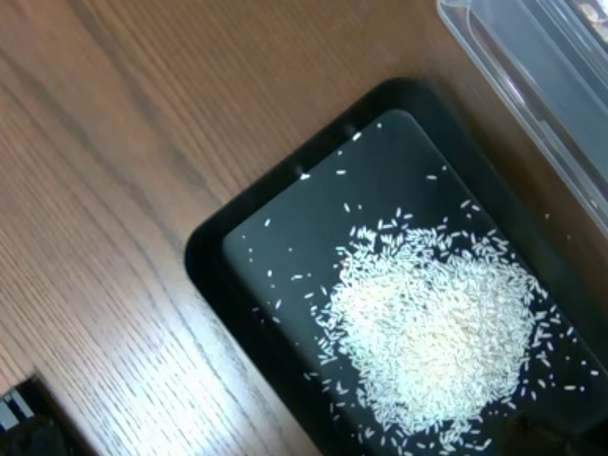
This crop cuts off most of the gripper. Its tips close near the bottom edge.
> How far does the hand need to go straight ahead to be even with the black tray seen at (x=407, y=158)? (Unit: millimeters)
266
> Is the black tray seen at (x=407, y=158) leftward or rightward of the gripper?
right
